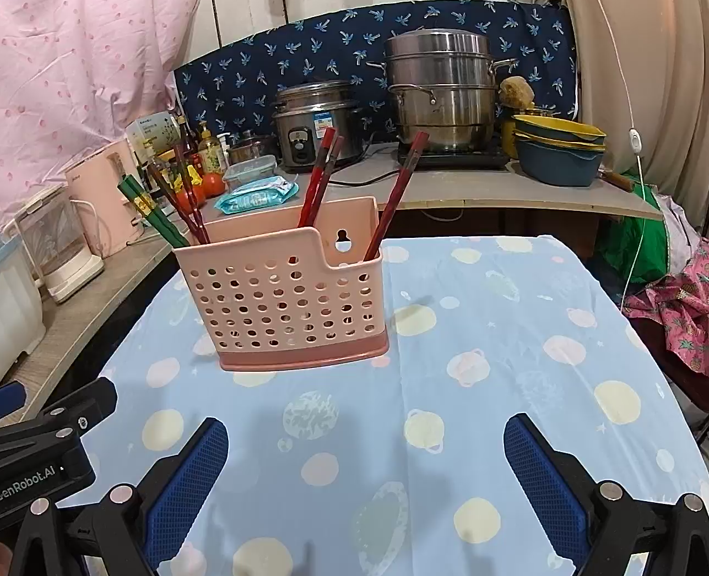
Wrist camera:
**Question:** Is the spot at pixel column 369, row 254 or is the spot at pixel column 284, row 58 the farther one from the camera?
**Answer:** The spot at pixel column 284, row 58 is more distant.

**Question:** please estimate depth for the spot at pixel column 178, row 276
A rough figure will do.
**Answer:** Estimated at 569 mm.

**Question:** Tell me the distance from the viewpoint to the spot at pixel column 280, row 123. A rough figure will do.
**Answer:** The camera is 886 mm from the spot at pixel column 280, row 123.

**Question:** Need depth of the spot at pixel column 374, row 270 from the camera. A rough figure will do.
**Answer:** Approximately 298 mm.

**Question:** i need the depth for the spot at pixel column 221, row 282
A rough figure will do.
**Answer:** The depth is 291 mm.

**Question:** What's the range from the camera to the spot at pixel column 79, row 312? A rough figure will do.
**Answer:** Its depth is about 448 mm.

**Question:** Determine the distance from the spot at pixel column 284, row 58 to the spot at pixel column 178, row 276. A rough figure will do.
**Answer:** It comes to 896 mm.

